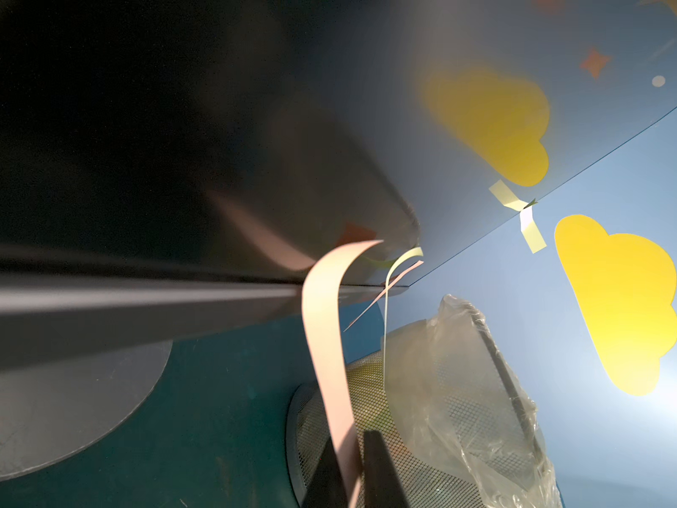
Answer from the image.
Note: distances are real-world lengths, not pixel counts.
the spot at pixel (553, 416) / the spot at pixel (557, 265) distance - 0.295 m
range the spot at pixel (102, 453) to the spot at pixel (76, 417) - 0.031 m
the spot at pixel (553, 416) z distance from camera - 0.547 m
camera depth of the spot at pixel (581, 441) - 0.530 m
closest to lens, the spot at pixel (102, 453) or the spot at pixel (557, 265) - the spot at pixel (102, 453)
